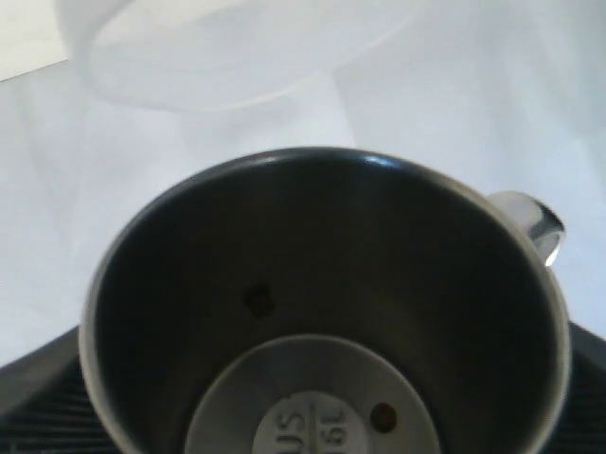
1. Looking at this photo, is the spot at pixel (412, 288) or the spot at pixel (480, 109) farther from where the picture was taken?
spot at pixel (480, 109)
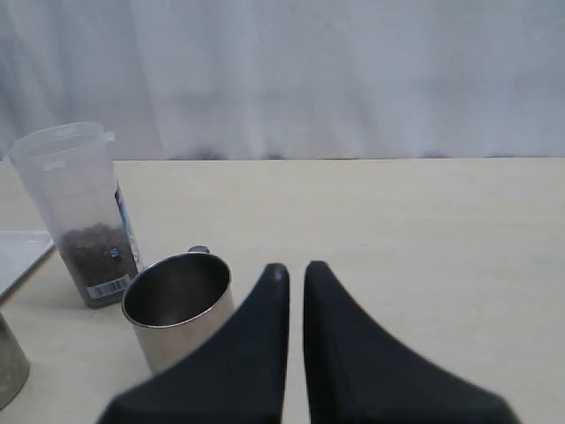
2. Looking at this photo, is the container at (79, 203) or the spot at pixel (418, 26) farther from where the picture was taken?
spot at pixel (418, 26)
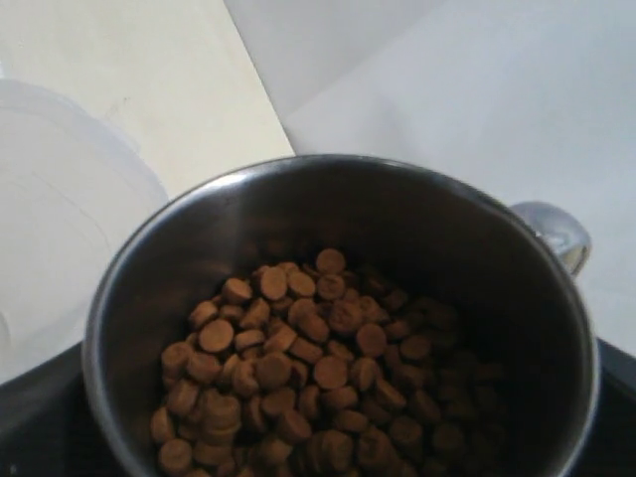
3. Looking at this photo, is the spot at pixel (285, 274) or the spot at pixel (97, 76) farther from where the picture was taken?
spot at pixel (97, 76)
